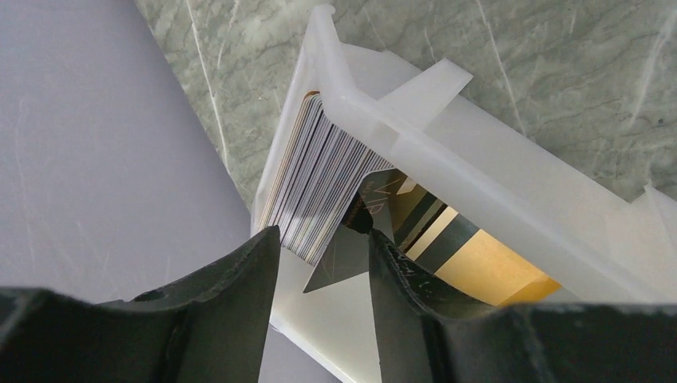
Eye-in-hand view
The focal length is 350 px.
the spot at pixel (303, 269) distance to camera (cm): 16.7
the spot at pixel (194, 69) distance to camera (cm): 21.9
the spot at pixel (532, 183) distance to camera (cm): 11.1
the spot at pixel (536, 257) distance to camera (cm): 8.1
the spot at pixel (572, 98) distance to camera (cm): 13.0
